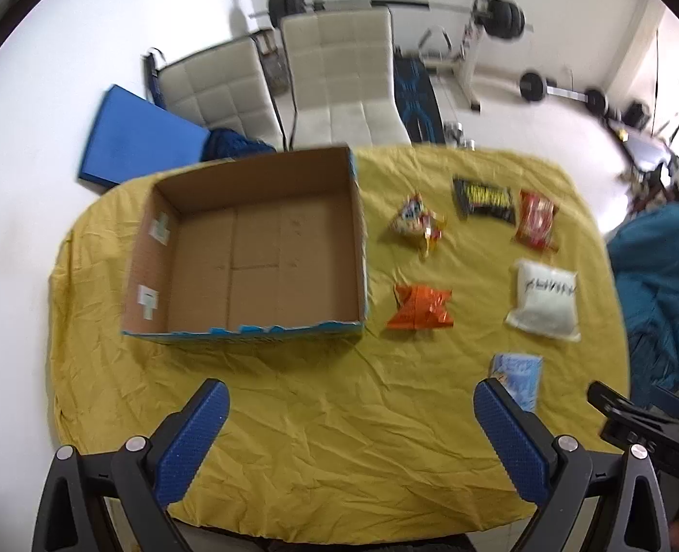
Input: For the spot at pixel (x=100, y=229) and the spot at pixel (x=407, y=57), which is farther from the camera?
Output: spot at pixel (x=407, y=57)
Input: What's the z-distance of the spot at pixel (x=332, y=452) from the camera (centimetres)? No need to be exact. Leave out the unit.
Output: 33
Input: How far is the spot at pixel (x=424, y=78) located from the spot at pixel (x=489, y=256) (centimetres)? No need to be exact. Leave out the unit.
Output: 156
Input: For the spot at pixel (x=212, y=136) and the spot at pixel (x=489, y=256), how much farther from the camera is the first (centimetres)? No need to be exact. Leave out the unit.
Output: 45
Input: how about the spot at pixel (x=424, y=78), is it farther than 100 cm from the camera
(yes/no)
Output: Yes.
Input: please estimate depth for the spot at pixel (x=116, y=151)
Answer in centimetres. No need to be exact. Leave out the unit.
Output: 56
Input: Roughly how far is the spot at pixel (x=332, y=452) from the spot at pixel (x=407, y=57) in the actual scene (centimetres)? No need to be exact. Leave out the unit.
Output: 214
